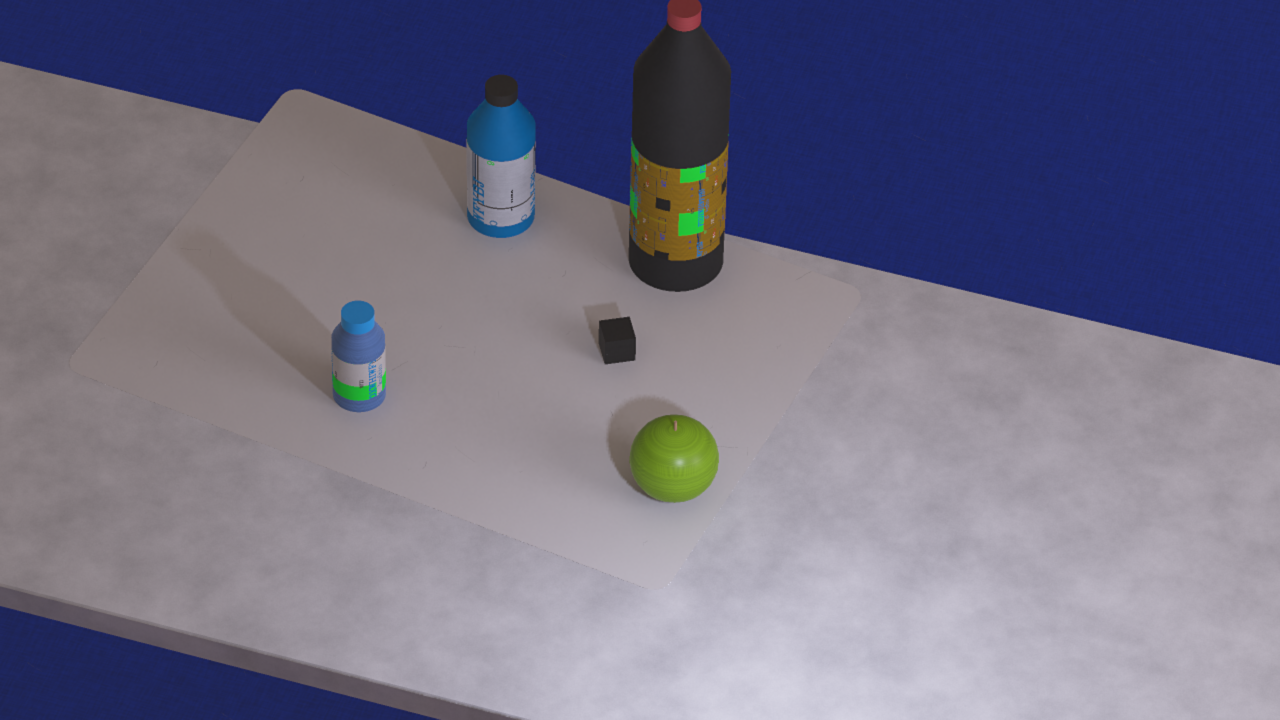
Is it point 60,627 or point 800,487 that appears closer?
point 800,487

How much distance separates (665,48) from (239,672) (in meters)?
1.269

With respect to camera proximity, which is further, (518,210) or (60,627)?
(60,627)

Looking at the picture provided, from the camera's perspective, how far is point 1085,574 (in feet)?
16.721

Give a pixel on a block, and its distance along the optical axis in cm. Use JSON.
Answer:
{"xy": [617, 340], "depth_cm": 524.9}

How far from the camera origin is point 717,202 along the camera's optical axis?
5279mm

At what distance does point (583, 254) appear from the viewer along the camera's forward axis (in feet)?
17.612

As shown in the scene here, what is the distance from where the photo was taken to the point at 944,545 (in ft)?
16.791

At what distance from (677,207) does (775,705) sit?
52.2cm

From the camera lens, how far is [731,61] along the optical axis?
687.8cm

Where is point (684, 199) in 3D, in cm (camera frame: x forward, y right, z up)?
(525.3, 4.0, 14.5)

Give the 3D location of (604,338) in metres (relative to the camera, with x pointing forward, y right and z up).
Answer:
(5.251, -0.032, 0.019)

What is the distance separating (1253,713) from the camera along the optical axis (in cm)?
498.6

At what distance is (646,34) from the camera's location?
271.98 inches

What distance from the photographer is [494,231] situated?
537.6 cm

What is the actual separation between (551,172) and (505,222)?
4.501ft

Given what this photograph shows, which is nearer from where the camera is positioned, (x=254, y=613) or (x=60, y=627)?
(x=254, y=613)

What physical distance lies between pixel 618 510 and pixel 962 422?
33.0 centimetres
